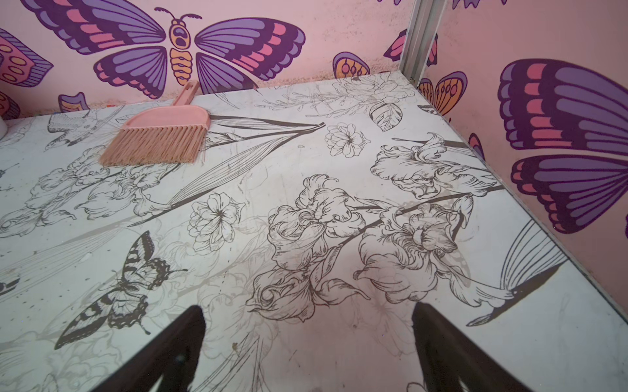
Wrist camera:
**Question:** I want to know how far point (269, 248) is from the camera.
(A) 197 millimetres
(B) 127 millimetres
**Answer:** A

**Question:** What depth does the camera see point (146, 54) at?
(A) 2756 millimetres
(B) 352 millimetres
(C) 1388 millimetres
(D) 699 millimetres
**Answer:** B

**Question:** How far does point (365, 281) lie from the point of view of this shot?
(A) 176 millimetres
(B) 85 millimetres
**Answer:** A

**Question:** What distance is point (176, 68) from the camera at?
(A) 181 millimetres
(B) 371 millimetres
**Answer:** B

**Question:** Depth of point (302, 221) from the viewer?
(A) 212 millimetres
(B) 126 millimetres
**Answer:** A

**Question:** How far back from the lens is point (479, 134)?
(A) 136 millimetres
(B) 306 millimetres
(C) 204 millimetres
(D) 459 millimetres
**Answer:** B

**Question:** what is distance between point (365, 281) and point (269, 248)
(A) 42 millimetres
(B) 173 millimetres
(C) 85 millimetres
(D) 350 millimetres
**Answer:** C

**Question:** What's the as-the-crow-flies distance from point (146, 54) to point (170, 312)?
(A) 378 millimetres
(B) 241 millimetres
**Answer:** A

